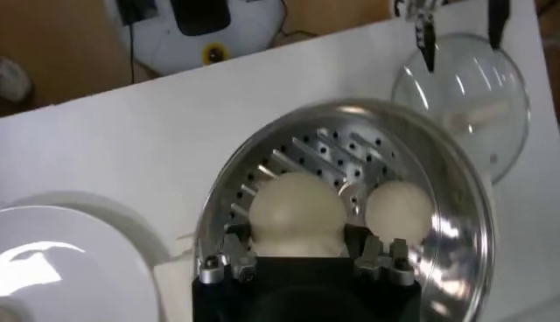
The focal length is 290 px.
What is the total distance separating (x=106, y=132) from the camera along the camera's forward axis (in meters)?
0.422

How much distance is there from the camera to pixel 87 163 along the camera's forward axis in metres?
0.419

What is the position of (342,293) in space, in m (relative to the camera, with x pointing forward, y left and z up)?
(0.133, -0.027, -0.059)

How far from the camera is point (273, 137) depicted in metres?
0.307

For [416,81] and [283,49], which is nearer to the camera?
[283,49]

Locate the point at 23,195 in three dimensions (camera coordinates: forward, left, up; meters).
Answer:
(0.406, 0.367, -0.044)

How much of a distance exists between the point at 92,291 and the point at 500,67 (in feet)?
2.577

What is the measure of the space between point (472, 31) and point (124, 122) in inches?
24.31

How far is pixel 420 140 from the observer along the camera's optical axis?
1.045 ft

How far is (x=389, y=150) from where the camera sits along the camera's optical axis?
0.343m

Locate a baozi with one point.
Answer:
(297,214)

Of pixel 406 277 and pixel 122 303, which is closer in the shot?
pixel 406 277

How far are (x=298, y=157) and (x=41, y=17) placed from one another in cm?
131.0

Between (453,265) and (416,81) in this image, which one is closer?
(453,265)

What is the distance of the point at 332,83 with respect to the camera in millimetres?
483

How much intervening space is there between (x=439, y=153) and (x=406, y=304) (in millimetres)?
225

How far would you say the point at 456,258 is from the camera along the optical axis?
324 mm

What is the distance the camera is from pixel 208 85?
1.464ft
